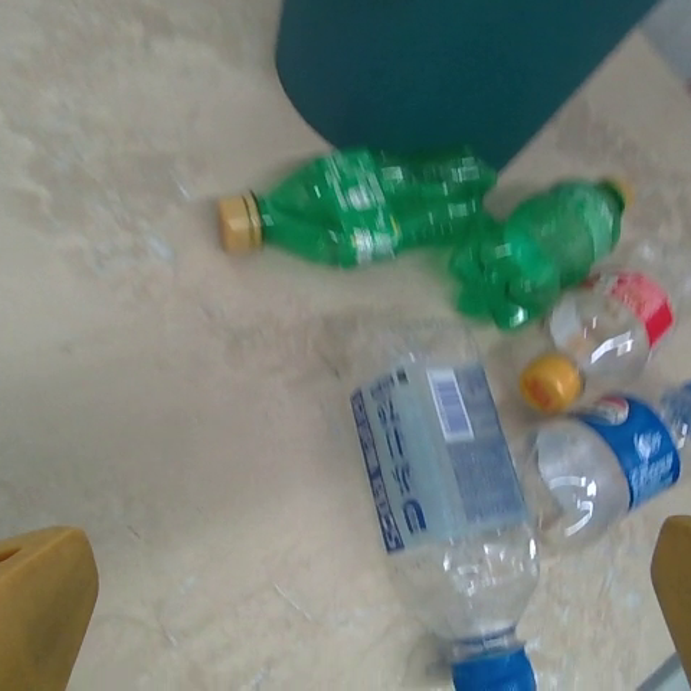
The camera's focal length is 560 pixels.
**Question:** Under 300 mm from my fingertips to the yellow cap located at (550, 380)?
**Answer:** Yes

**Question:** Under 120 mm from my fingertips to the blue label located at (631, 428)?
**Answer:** No

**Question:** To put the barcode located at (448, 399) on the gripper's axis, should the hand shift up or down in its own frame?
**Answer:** Down

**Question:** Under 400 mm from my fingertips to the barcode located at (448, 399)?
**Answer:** Yes

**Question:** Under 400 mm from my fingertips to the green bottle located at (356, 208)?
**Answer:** Yes

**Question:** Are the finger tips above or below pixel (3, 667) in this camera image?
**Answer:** Above

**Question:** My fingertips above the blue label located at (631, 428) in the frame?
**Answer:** No

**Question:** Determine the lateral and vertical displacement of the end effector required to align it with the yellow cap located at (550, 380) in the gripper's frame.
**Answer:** Right: 95 mm and down: 74 mm

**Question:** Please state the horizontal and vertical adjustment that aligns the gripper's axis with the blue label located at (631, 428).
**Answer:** Right: 129 mm and down: 86 mm

